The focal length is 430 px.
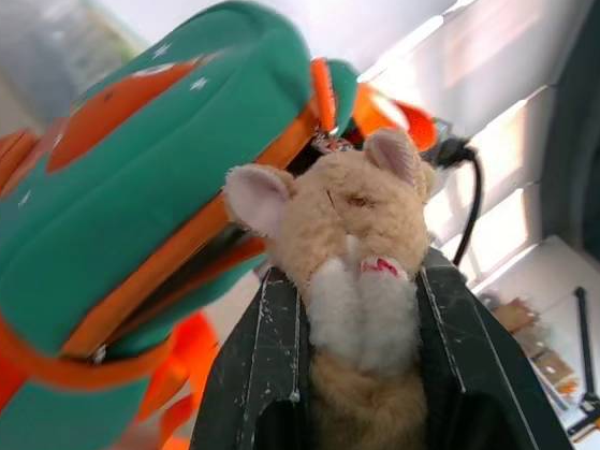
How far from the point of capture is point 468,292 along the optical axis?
2.71 inches

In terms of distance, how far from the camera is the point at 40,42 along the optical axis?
47.2 centimetres

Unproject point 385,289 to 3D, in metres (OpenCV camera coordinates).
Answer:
(0.014, 0.010, 0.068)

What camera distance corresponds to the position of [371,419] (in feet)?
0.20

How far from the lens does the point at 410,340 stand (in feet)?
0.21

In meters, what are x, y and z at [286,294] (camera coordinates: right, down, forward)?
(-0.002, 0.012, 0.074)

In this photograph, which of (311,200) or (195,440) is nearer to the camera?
(195,440)

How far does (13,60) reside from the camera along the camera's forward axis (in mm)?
477

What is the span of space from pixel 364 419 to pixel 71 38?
544mm

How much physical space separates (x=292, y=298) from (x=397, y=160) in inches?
1.40

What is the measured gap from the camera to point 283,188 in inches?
3.49

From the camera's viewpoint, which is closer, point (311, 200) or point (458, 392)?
point (458, 392)

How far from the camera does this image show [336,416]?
6.2 cm

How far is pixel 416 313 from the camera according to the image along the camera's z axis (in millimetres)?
68

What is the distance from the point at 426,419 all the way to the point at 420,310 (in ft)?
0.06

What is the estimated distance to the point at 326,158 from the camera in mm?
92

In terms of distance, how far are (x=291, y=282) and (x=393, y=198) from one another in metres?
0.03

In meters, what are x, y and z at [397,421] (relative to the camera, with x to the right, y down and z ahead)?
(0.014, 0.029, 0.060)

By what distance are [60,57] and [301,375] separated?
536 millimetres

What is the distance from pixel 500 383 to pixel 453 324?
0.034 feet

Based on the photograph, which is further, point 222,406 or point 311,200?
point 311,200
